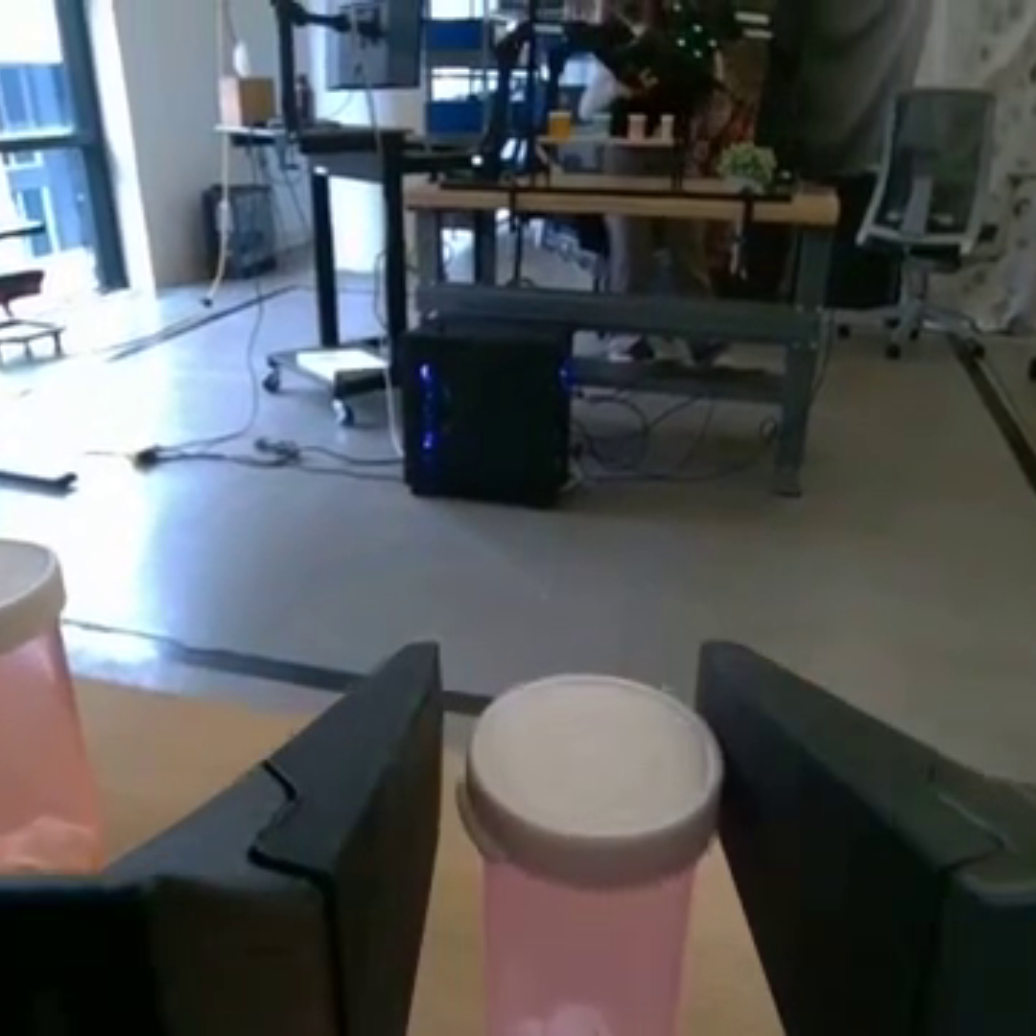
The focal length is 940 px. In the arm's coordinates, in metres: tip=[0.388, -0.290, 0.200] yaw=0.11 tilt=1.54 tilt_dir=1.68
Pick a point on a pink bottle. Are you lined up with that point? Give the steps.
Pink bottle: at (588, 864)
Spot straight below the gripper: (588, 678)
Error right in the picture ≈ -0.003 m
Error up in the picture ≈ -0.026 m
Picture right, in the arm's axes = (cos(yaw), sin(yaw)) = (cos(0.11), sin(0.11)) = (0.994, 0.110)
Picture up, in the arm's axes = (-sin(yaw), cos(yaw)) = (-0.110, 0.994)
Move = error right · picture right + error up · picture up = -0.003 · (0.994, 0.110) + (-0.026) · (-0.110, 0.994) = (0.000, -0.026) m
Goal = tip + move = (0.388, -0.290) + (0.000, -0.026) = (0.388, -0.316) m
Distance to move = √(0.000² + (-0.026)²) = 0.026 m
Lined up (within 0.02 m)? 0.026 ≥ 0.02, so no
